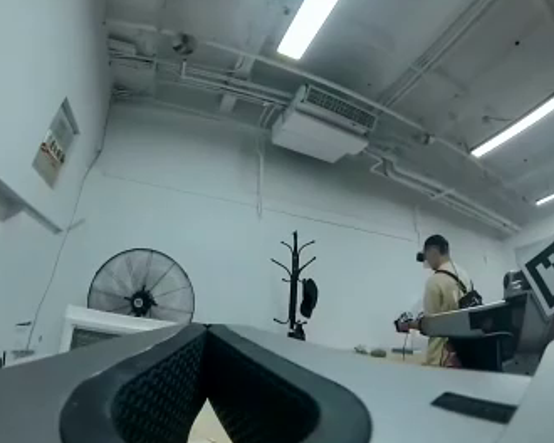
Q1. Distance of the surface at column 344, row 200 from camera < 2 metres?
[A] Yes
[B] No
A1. [B] No

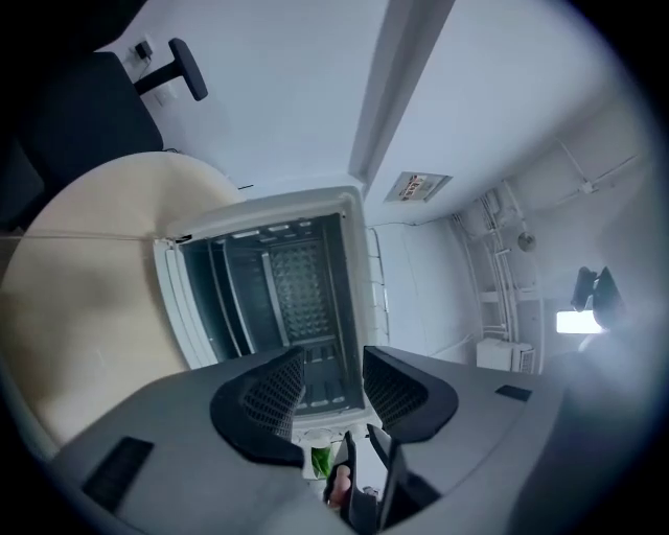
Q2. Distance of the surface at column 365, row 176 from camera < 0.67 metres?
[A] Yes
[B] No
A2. [B] No

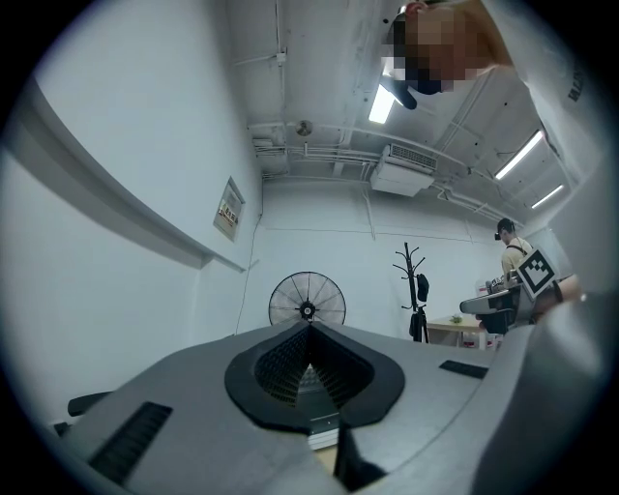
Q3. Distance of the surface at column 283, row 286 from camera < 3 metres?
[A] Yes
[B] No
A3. [A] Yes

